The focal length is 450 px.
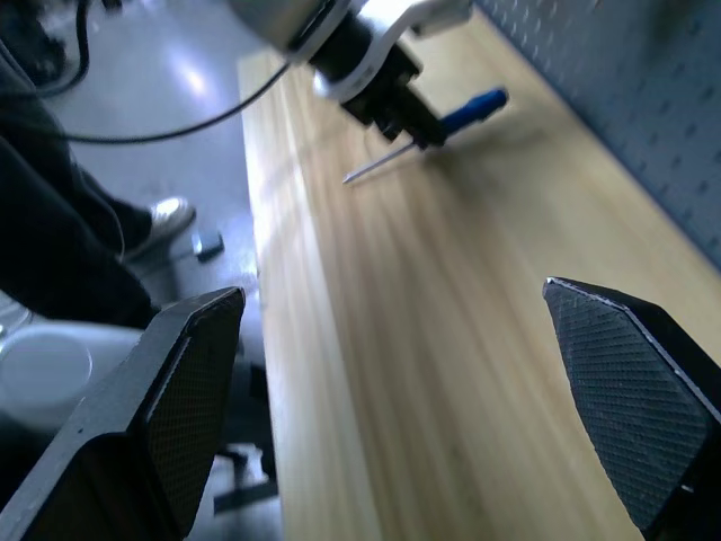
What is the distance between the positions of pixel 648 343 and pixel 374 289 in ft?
0.838

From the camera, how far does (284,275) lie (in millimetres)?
350

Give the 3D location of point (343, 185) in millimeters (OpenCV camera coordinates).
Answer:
(-11, -75, 392)

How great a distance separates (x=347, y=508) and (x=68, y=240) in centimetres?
89.7

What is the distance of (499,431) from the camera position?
0.813 ft

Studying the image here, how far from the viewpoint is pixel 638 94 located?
0.312m

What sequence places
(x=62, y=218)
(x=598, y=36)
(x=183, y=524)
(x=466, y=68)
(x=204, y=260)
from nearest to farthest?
(x=183, y=524) < (x=598, y=36) < (x=466, y=68) < (x=62, y=218) < (x=204, y=260)

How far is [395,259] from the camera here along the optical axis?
33.1 centimetres

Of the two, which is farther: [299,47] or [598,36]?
[598,36]

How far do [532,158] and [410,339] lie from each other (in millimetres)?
183

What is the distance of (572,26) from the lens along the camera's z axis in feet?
1.178

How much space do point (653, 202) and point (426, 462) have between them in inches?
9.32

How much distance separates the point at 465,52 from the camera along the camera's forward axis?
0.465m

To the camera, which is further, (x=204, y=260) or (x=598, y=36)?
(x=204, y=260)

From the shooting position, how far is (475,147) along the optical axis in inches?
14.86

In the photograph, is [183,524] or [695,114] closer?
[183,524]

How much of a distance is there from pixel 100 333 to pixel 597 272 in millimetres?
380

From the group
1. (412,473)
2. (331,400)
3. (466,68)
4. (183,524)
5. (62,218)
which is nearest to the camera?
(183,524)

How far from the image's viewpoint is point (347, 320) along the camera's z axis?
31.2 centimetres

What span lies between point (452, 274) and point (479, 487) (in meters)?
0.137

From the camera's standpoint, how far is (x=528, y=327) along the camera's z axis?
27.8 cm

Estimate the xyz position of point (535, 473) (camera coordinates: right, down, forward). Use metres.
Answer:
(0.094, 0.107, 0.231)

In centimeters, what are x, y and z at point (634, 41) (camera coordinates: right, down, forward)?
(18.8, -15.5, 29.6)
